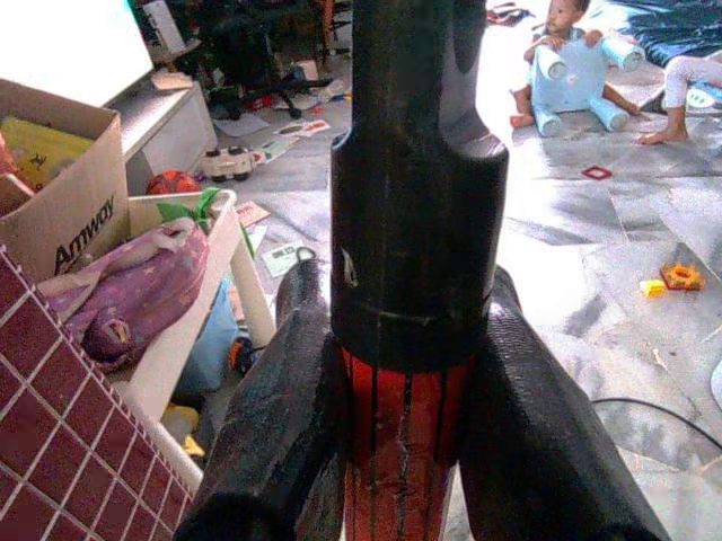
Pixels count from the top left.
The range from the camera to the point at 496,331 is 2.8 in.
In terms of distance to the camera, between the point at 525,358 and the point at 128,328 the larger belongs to the point at 128,328.
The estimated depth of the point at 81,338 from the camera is 21.9 in.
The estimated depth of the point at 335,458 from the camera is 2.4 in.
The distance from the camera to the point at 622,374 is 37.7 in.
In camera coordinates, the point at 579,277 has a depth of 46.8 in.
